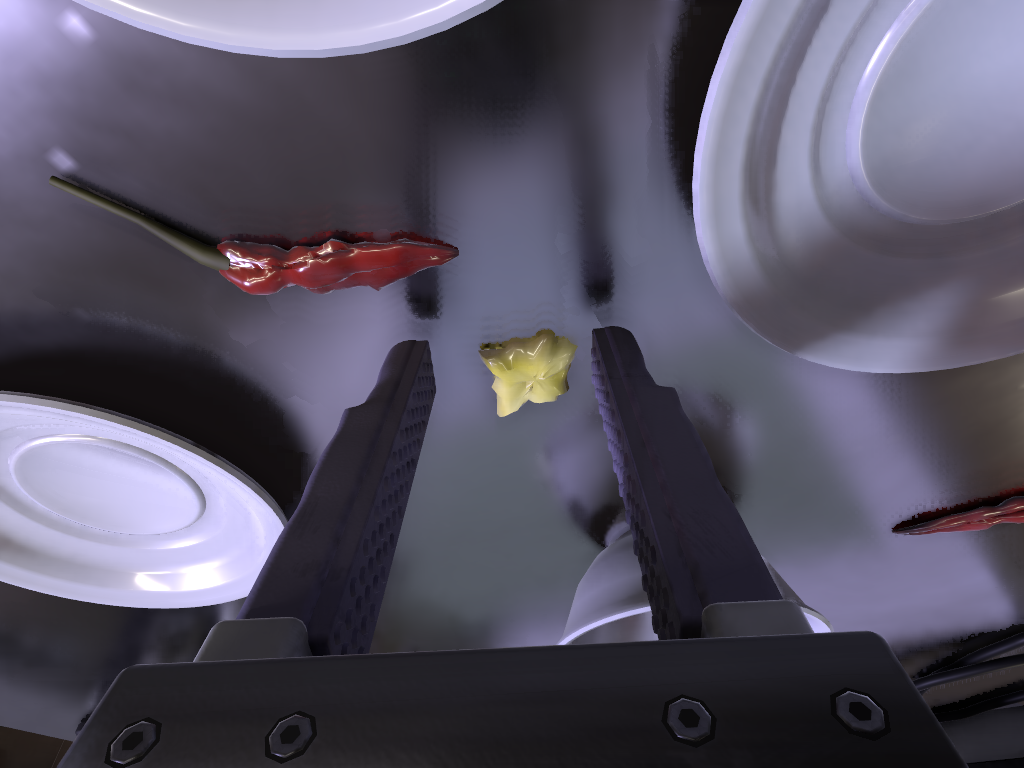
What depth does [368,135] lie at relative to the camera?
13.4 cm

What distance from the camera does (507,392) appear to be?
0.616ft

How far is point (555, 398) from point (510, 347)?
0.025m

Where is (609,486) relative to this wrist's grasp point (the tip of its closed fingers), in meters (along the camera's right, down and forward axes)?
(0.040, 0.049, 0.072)

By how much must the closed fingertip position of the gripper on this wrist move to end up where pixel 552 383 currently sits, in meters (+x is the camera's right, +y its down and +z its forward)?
(0.013, 0.007, 0.018)

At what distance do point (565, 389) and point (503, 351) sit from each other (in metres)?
0.026

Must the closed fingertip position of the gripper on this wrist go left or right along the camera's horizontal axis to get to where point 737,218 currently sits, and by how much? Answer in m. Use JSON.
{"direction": "right", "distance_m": 0.050}

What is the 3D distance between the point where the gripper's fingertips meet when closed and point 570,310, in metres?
0.023

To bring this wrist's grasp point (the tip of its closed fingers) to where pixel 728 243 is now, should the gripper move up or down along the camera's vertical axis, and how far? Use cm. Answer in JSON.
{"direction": "up", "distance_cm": 2.5}

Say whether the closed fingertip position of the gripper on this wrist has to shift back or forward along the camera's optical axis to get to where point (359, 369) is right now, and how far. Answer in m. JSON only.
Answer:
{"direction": "forward", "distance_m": 0.020}

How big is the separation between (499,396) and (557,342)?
28mm

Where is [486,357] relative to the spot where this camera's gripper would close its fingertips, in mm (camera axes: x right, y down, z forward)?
(-8, -1, 12)

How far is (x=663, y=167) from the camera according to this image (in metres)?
0.141

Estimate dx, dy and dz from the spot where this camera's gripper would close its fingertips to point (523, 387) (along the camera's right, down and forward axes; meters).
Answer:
(0.004, 0.008, 0.020)

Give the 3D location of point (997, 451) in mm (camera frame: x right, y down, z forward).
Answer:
(191, 27, 228)

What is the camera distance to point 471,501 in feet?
0.806

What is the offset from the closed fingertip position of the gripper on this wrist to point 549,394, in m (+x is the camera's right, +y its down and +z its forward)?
(0.012, 0.010, 0.020)

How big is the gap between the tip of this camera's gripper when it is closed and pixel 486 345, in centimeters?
1.7

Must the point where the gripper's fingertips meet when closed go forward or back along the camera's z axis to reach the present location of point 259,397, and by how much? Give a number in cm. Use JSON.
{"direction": "forward", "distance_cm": 2.9}

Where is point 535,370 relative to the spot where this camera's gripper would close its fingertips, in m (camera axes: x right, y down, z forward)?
(0.007, 0.003, 0.013)
